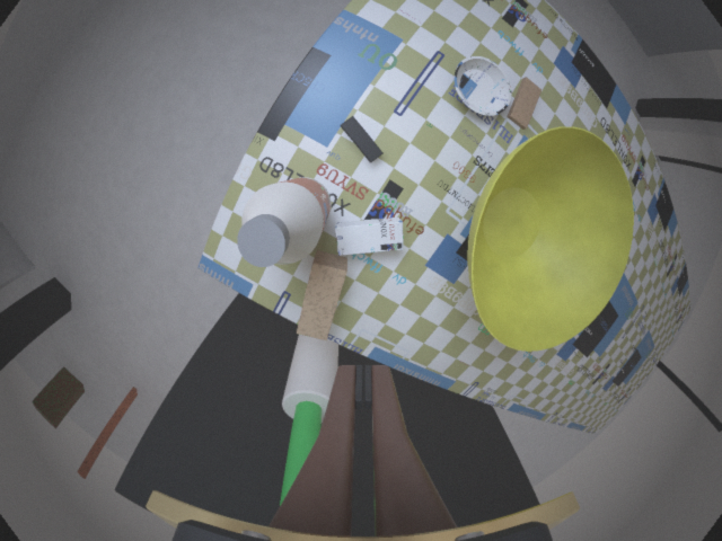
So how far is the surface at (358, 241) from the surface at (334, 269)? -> roughly 40 mm
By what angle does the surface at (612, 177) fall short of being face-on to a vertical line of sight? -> roughly 70°
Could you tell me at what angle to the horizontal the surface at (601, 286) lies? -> roughly 71°
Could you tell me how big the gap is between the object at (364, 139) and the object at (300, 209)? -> roughly 56 mm
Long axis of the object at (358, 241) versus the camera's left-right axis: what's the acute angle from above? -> roughly 5°
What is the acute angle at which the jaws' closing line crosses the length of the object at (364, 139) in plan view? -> roughly 52°
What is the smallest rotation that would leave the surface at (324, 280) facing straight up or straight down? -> roughly 0°
